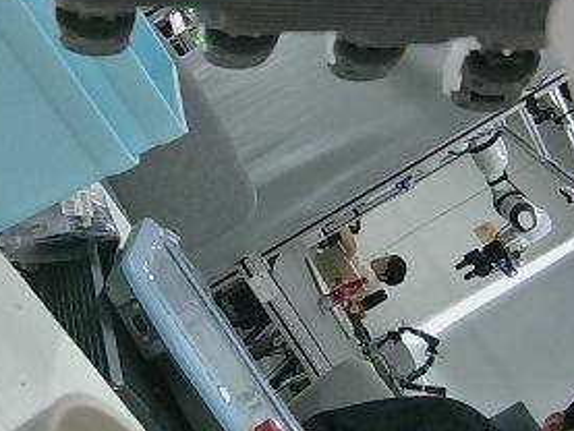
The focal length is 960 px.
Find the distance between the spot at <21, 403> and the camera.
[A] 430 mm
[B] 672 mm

A

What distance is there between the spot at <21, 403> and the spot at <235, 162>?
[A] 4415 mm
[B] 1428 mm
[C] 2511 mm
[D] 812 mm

B

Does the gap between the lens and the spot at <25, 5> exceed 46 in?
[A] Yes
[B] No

B

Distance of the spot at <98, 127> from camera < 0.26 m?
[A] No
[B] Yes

A

